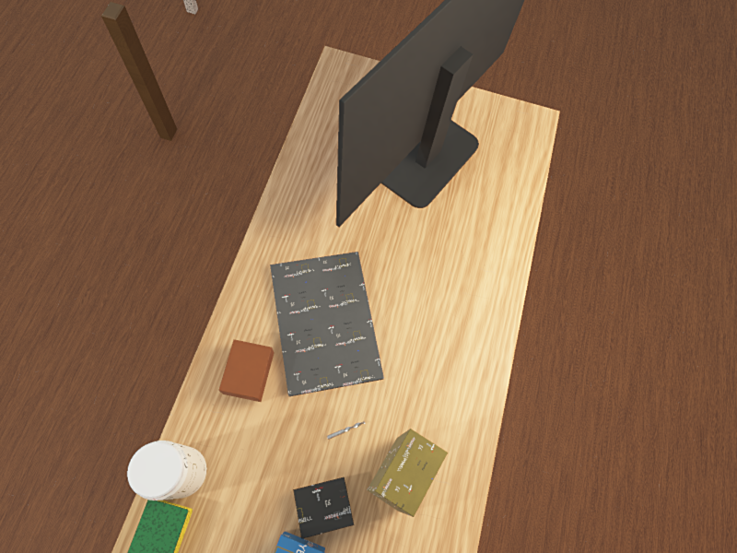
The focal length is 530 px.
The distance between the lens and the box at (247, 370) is 0.886 m.
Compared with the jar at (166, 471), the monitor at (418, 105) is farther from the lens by 0.161 m.
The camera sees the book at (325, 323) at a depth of 0.956 m.
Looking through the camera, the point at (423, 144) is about 1.033 m away.
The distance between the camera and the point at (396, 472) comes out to 0.730 m.
